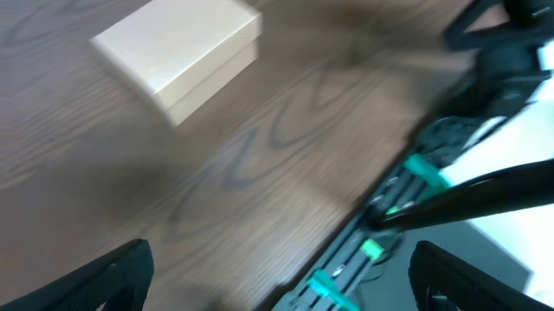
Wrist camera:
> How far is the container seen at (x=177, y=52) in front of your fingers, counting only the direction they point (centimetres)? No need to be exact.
33 centimetres
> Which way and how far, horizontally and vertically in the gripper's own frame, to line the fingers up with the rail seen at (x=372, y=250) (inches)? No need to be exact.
5 inches to the right, 9 inches down
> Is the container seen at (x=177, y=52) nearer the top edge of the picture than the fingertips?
yes
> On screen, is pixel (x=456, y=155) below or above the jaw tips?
above
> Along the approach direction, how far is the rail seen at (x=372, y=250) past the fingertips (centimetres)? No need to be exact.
22 centimetres
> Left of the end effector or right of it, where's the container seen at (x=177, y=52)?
left
